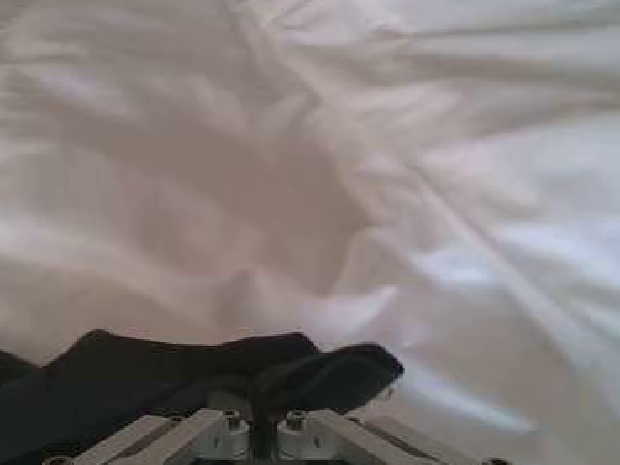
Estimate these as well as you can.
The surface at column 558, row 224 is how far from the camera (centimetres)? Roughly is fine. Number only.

30

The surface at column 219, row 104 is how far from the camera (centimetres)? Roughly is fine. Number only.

55

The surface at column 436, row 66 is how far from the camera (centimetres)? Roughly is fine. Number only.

43

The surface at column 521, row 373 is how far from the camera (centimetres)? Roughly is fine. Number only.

29

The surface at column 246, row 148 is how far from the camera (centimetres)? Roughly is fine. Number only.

50

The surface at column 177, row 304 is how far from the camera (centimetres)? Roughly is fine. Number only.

37

